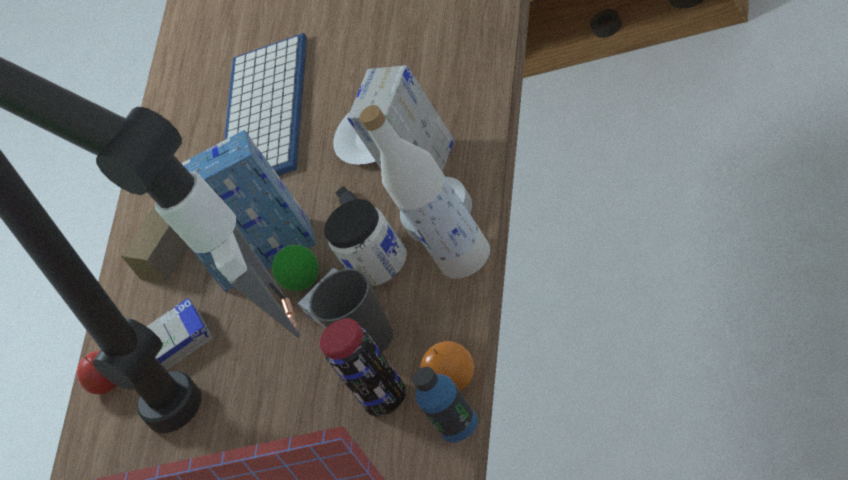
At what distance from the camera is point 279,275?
3.272m

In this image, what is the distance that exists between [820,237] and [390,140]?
1.275 m

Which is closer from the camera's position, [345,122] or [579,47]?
[345,122]

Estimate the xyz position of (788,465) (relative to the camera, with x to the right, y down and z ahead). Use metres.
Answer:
(0.595, 0.368, 3.765)

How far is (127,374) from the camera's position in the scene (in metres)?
3.140

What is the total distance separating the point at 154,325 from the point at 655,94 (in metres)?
1.465

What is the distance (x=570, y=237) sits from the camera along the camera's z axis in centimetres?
433.2

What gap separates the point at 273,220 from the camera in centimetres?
331.4

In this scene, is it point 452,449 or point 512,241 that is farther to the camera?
point 512,241

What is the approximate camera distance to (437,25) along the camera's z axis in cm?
357.0

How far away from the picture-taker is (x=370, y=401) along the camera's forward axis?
3.046m

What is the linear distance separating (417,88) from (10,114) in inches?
92.18

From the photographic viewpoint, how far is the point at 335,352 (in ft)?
9.781

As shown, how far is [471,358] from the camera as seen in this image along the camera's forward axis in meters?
3.027

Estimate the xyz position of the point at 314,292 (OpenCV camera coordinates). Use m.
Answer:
(-0.149, 0.071, 3.136)

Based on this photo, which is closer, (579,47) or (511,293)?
(511,293)

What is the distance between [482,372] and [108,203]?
2143mm
